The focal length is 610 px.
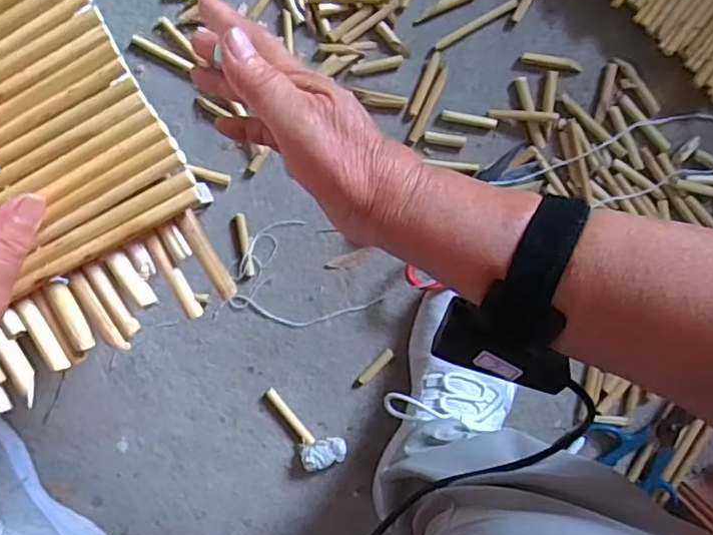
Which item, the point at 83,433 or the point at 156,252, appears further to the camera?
the point at 83,433

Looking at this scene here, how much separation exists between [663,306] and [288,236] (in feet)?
1.21

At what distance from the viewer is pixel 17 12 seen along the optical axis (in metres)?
0.29

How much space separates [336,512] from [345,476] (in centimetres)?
3.9

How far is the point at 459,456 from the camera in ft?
1.43

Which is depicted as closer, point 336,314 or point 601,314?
point 601,314

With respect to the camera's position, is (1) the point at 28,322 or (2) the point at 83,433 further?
(2) the point at 83,433

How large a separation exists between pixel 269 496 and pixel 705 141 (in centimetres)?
51.8

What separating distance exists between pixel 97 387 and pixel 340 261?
26.3 cm

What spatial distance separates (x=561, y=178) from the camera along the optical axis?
54.7cm

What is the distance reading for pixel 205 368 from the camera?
581 millimetres

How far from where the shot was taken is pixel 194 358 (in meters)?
0.58

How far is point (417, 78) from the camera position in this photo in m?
0.54

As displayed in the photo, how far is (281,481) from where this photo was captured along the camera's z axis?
0.59 meters

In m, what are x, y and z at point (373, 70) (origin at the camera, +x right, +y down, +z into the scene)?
(0.014, -0.172, 0.537)

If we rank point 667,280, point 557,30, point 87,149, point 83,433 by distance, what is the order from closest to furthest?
1. point 667,280
2. point 87,149
3. point 557,30
4. point 83,433

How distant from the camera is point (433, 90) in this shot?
53.4 cm

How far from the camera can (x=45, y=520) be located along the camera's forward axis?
0.55m

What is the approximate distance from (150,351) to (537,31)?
453 mm

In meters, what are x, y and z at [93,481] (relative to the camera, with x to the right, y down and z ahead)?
(-0.258, 0.210, 0.594)

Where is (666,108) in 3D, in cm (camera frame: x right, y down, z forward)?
(27.0, -13.8, 53.9)

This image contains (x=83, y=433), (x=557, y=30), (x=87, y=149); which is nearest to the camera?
(x=87, y=149)

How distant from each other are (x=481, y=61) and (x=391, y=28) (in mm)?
83
